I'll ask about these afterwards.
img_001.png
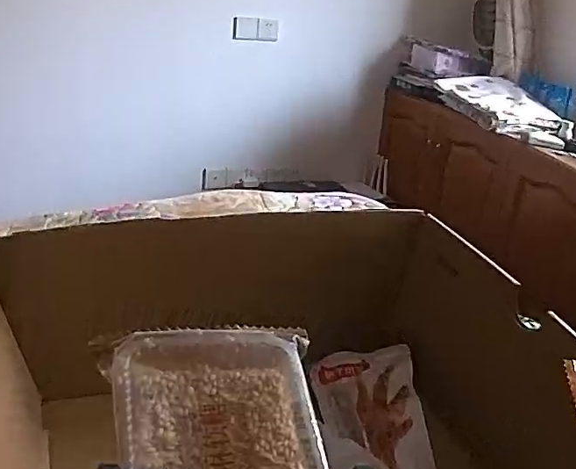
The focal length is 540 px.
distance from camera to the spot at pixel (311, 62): 2.1 m.
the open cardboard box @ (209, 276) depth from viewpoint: 0.3 m.
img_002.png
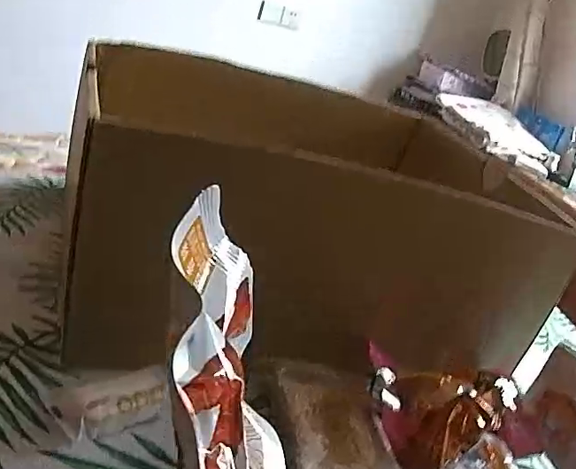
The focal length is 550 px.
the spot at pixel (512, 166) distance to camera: 1.7 m.
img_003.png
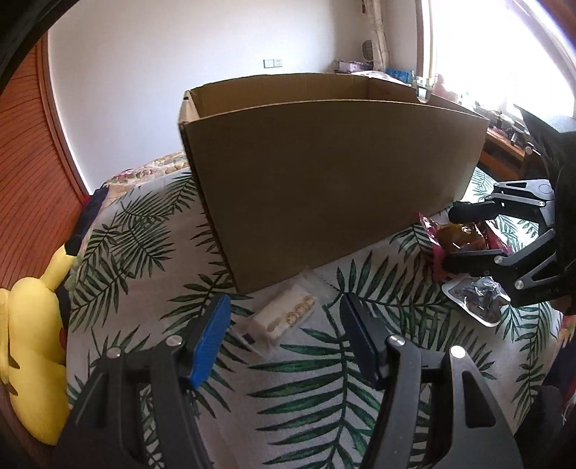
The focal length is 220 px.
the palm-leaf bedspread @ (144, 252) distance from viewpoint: 0.2 m.
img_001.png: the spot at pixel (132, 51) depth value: 1.8 m.
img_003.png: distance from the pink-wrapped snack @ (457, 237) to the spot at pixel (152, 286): 0.3 m.
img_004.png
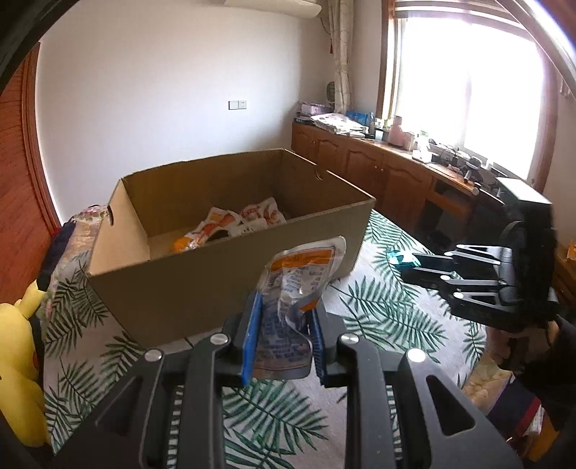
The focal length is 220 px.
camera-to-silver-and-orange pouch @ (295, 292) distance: 0.1 m.
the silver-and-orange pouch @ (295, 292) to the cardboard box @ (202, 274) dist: 0.1 m.
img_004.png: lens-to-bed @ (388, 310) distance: 0.3 m.
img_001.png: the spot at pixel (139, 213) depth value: 1.2 m.
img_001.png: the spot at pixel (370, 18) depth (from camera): 2.1 m.
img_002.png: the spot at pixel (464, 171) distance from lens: 0.4 m.
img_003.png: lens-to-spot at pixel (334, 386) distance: 0.1 m.
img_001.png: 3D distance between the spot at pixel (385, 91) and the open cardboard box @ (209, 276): 2.1 m.
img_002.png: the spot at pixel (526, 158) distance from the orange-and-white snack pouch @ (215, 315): 1.8 m.
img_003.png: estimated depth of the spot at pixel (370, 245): 0.2 m.
